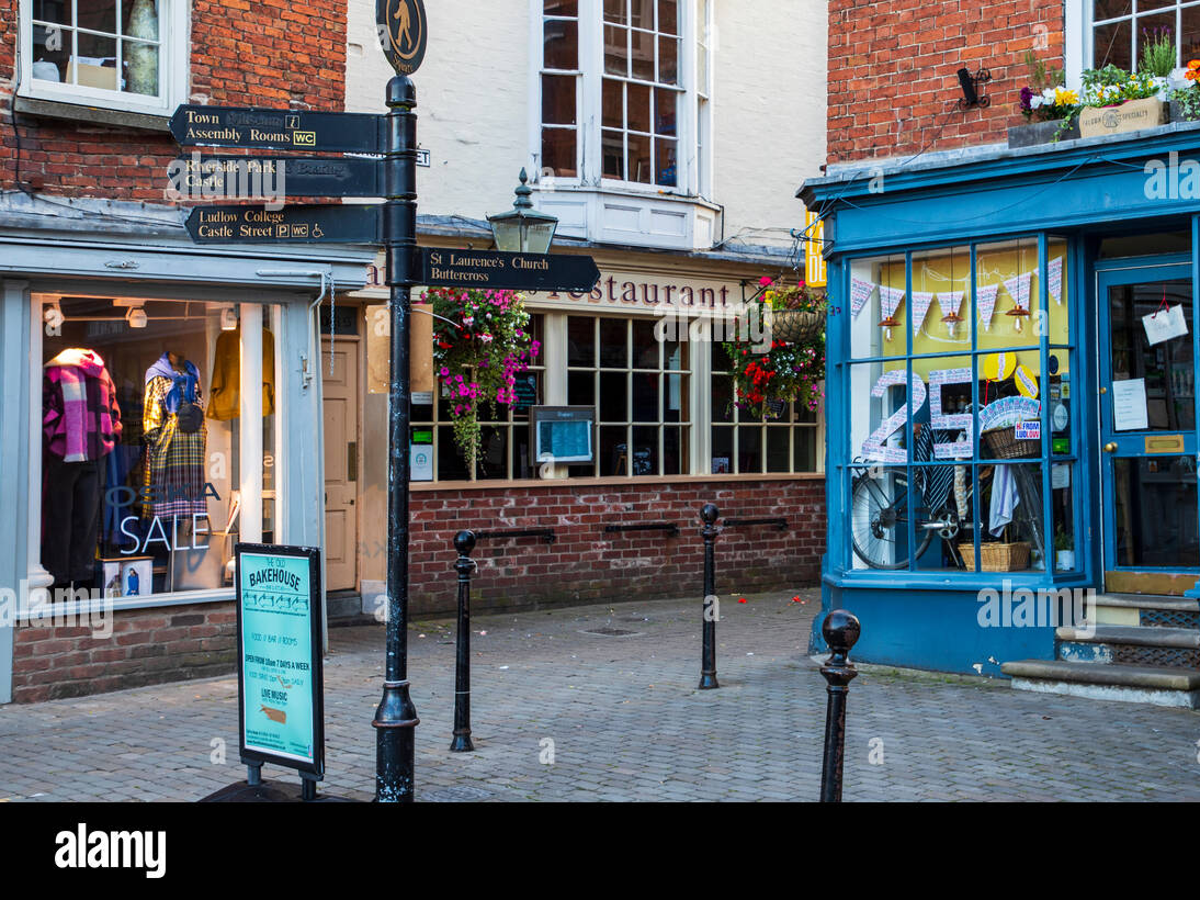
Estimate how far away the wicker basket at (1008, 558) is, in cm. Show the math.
Opposite edges: (980, 557), (1029, 556)
True size ≈ 33.9 cm
Size in the image = √((1029 − 980)² + (557 − 556)²) = 49 px
Focal length ≈ 1460 px
Distance = focal length × true size ÷ size in the image = 1460 × 33.9 ÷ 49 = 1010.1 cm
